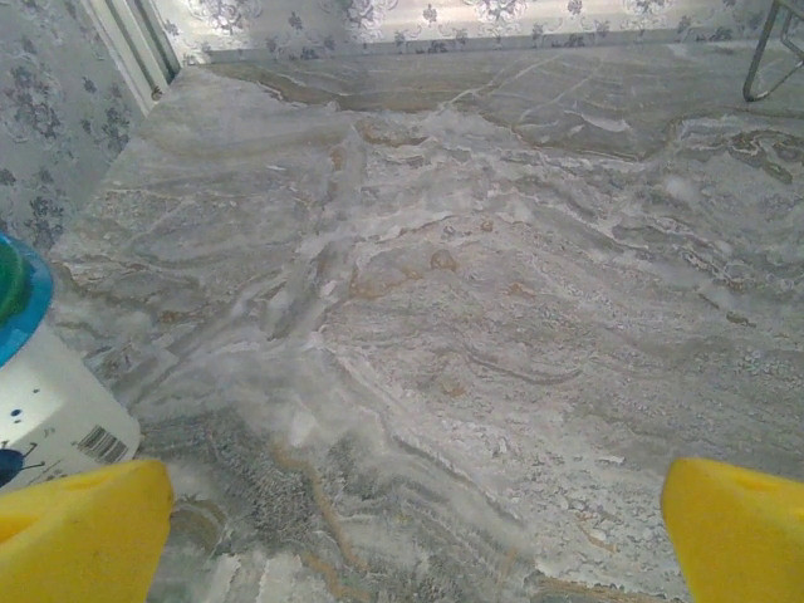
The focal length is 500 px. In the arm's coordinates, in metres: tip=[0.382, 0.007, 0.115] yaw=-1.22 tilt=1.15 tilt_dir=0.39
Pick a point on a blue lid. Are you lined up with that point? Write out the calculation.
Blue lid: at (34, 299)
Spot straight below the gripper: (437, 587)
Offset right in the picture ≈ -0.109 m
Offset up in the picture ≈ 0.056 m
Picture right, in the arm's axes = (cos(yaw), sin(yaw)) = (cos(-1.22), sin(-1.22)) = (0.344, -0.939)
Picture up, in the arm's axes = (-sin(yaw), cos(yaw)) = (0.939, 0.344)
Move = offset right × picture right + offset up × picture up = -0.109 × (0.344, -0.939) + 0.056 × (0.939, 0.344) = (0.015, 0.122) m
Goal = tip + move = (0.382, 0.007) + (0.015, 0.122) = (0.397, 0.129) m
Length of the move = √(0.015² + 0.122²) = 0.123 m
Lined up (within 0.02 m)? 0.123 ≥ 0.02, so no
